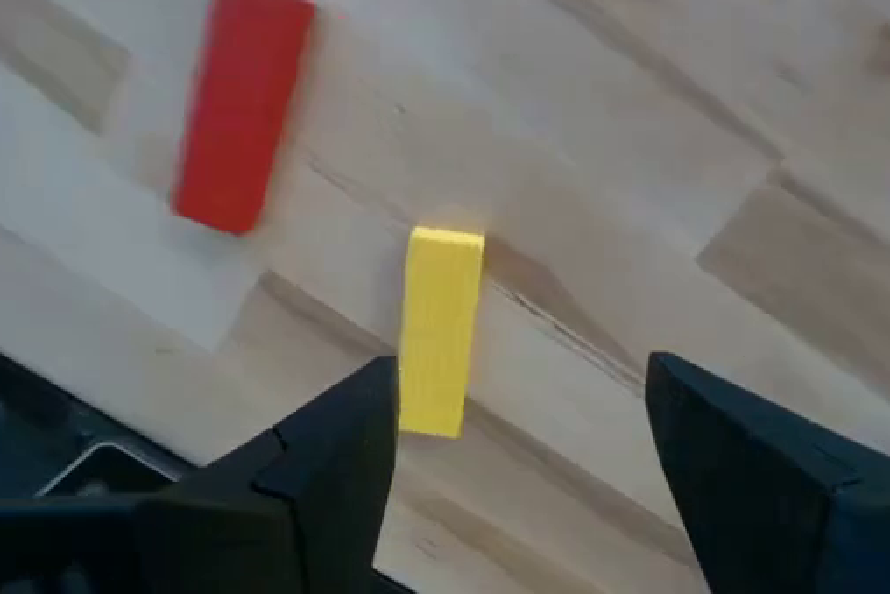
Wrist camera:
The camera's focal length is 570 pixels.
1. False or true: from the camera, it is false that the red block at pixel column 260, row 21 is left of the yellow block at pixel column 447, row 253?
false
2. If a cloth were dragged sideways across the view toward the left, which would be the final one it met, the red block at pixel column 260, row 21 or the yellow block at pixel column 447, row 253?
the red block
